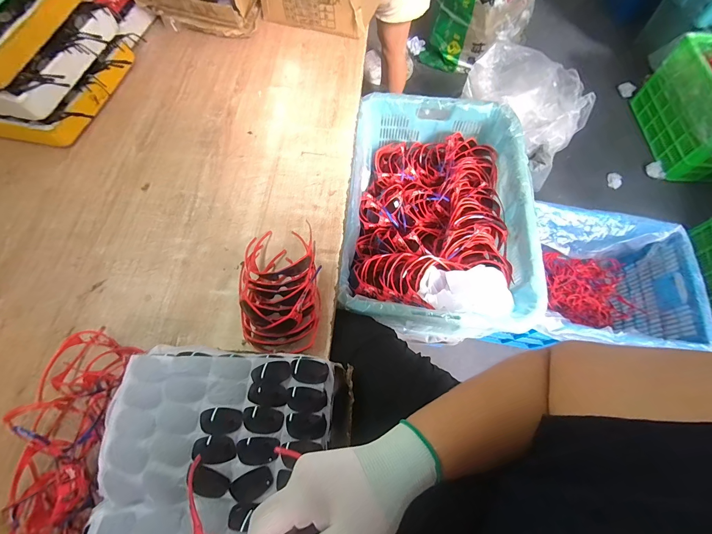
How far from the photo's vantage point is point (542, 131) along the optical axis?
133.5 centimetres

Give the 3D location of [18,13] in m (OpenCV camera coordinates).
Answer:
(-0.738, -0.554, 0.682)

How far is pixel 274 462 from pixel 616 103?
2737 mm

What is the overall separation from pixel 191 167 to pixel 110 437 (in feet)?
1.944

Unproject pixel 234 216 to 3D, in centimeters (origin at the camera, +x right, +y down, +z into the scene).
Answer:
(-27.4, -11.3, 70.5)

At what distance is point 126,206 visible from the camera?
2.351ft

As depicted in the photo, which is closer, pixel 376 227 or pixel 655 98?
pixel 376 227

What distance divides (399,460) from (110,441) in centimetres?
39.8

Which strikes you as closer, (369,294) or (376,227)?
(369,294)

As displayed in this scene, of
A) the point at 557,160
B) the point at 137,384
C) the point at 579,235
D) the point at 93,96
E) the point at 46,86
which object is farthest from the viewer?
the point at 557,160

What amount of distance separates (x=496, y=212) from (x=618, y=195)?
142.0cm

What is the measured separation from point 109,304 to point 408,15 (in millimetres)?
1452

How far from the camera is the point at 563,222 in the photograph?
121.3 centimetres

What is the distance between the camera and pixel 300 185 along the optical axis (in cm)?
74.1

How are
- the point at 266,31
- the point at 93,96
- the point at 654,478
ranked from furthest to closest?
the point at 266,31, the point at 93,96, the point at 654,478

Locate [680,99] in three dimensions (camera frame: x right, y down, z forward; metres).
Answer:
(1.775, -0.915, 1.706)

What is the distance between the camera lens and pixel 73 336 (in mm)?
565

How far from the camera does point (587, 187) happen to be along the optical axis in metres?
1.796

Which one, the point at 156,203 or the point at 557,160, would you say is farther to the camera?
the point at 557,160

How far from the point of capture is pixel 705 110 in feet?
5.221

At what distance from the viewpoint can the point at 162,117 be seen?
839 mm

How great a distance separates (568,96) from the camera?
1345mm

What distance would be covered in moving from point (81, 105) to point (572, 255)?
1675 mm
